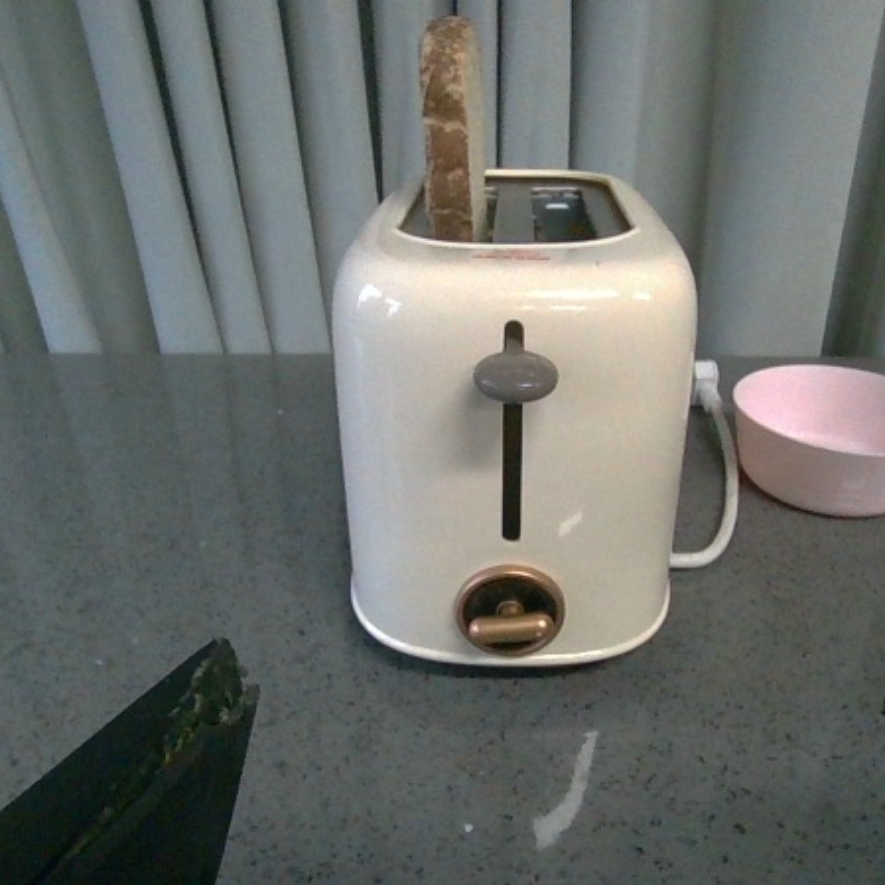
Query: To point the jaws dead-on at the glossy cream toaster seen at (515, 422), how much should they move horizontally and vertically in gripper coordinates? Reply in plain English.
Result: It's 1mm right and 34mm down.
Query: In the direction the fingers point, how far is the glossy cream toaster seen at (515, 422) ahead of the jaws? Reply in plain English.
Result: Approximately 139mm.
